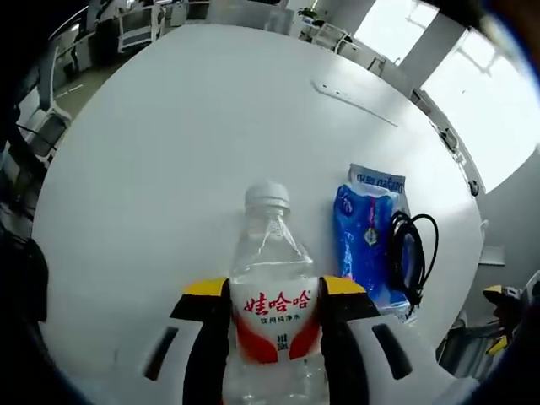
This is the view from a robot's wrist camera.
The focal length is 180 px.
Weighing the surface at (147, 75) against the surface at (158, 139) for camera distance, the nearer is the surface at (158, 139).
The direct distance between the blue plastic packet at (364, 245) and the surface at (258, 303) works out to 12.3 cm.
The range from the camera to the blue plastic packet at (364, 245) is 15.8 cm.
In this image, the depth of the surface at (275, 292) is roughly 8.4 cm.
